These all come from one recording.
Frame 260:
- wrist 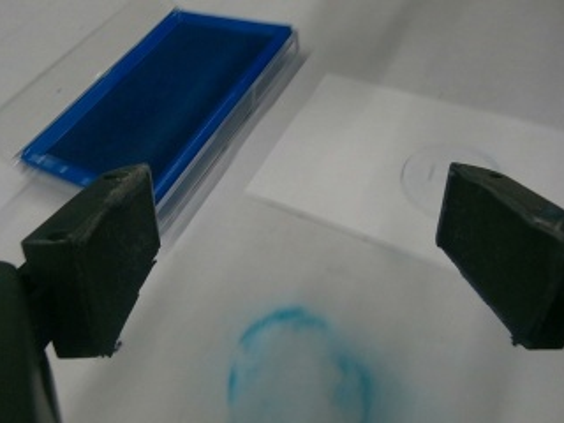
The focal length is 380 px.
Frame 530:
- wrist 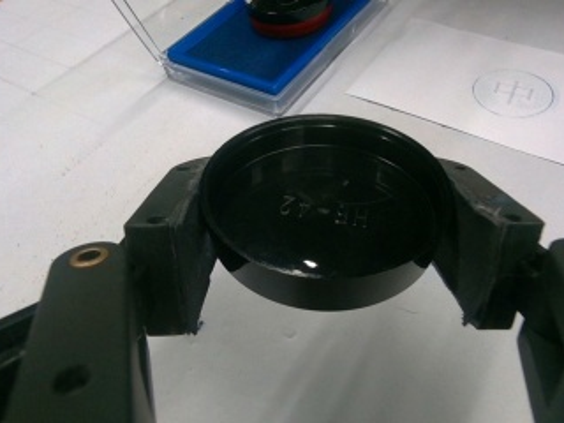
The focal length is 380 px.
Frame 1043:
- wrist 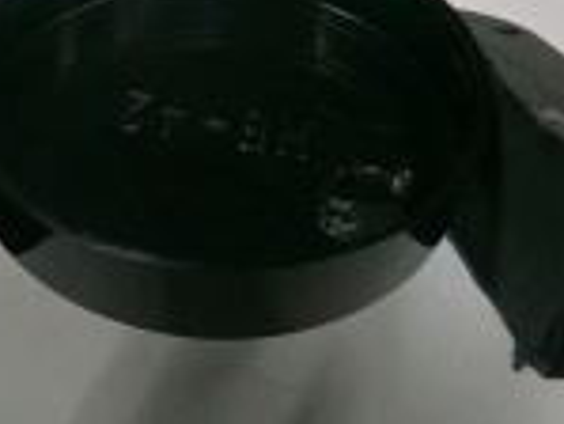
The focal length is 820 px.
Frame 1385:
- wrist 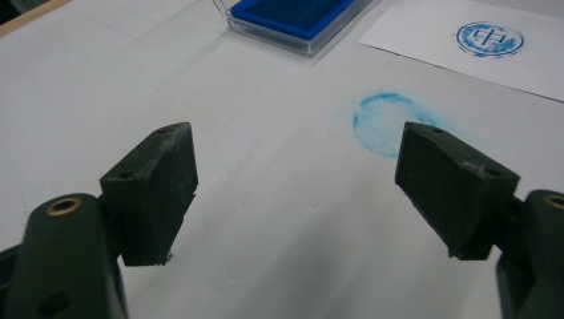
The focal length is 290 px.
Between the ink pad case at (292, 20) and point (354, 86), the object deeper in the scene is the ink pad case at (292, 20).
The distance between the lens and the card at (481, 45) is 0.194 m.
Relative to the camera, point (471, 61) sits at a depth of 0.186 m.
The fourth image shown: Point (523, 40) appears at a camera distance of 0.190 m.
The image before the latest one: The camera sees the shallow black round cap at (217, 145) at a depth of 0.084 m.
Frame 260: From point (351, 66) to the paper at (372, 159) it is 0.069 m.
